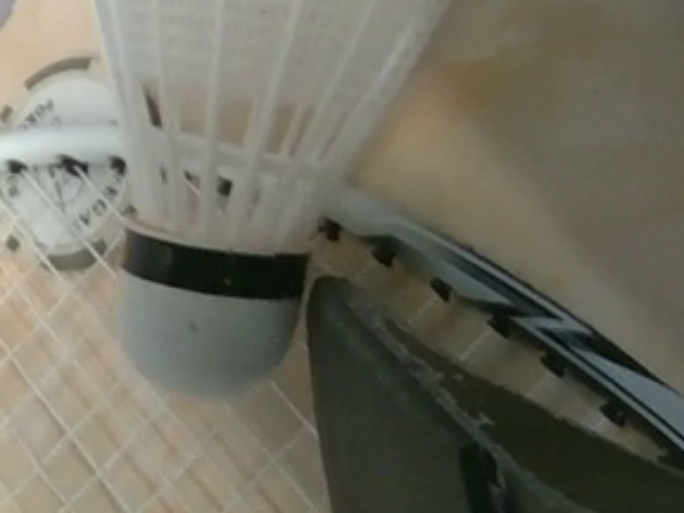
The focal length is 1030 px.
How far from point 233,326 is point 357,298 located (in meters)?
0.018

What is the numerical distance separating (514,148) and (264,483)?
0.062m

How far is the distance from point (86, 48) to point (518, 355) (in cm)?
9.4

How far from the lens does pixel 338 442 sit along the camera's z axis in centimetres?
13.6

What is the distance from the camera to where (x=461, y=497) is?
0.298ft

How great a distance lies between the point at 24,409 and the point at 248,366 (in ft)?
0.224

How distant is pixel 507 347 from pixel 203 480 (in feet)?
0.173

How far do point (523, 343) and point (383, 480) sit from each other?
38 mm

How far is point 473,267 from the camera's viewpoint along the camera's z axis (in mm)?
150

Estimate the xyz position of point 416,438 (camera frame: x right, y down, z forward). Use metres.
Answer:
(0.007, 0.017, 0.103)

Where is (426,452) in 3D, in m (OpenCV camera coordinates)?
(0.007, 0.018, 0.100)

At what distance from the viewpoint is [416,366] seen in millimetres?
113

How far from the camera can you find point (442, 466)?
95mm

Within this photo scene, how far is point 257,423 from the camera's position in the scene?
163 mm

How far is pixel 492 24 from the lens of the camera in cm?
15.6

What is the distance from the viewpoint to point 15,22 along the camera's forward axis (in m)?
0.194

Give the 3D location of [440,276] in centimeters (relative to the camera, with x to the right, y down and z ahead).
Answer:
(1.3, 0.3, 15.1)

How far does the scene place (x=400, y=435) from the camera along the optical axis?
0.356ft
